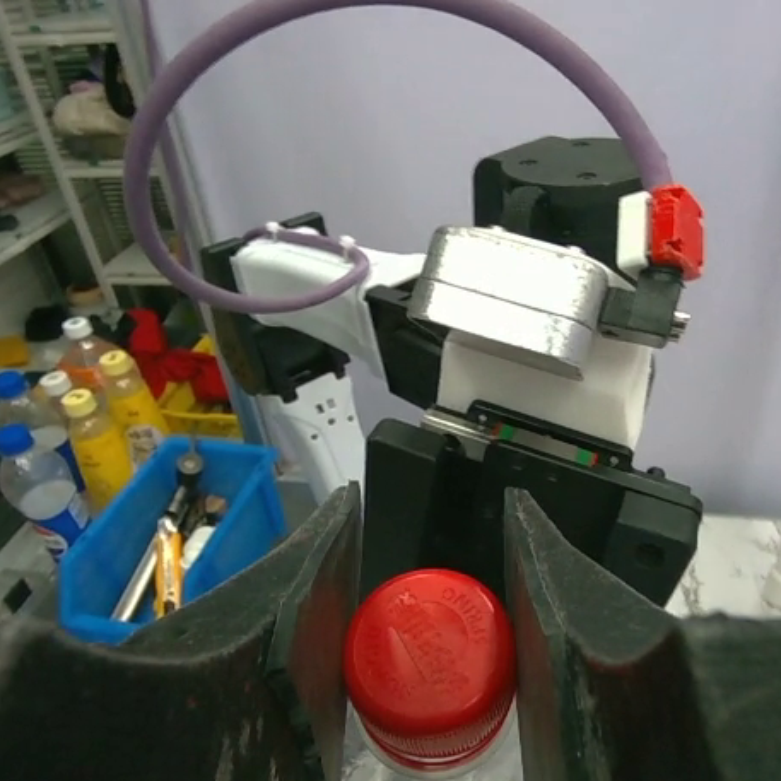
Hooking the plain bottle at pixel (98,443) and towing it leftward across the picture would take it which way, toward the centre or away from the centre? away from the centre
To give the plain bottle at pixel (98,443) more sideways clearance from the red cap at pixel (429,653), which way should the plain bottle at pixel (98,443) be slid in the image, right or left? left
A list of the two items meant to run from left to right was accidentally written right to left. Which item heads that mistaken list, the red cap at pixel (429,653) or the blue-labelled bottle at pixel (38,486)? the red cap
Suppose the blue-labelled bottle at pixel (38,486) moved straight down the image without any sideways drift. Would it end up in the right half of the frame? no
